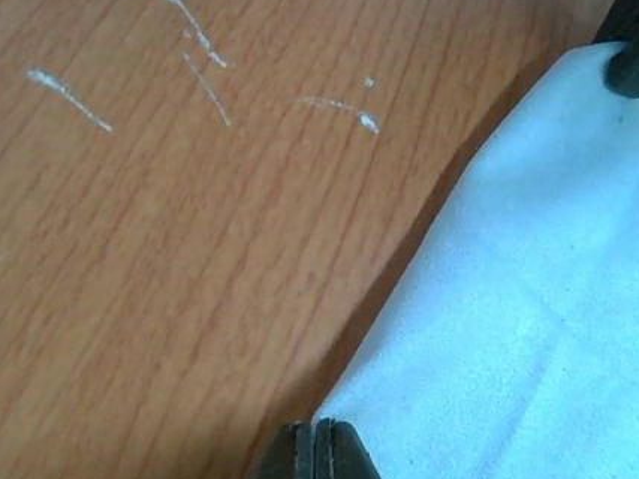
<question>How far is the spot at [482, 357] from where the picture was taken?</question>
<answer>I'd estimate 112 mm.</answer>
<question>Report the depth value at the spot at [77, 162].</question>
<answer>I'd say 106 mm.</answer>
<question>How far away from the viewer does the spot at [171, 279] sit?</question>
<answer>That's 104 mm.</answer>
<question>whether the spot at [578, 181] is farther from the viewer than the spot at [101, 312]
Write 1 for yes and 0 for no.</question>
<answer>1</answer>
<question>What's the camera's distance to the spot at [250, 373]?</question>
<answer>Somewhere near 103 mm.</answer>
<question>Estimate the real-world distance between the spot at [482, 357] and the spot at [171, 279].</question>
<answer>~60 mm</answer>
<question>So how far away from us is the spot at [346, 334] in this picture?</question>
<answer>About 109 mm from the camera.</answer>
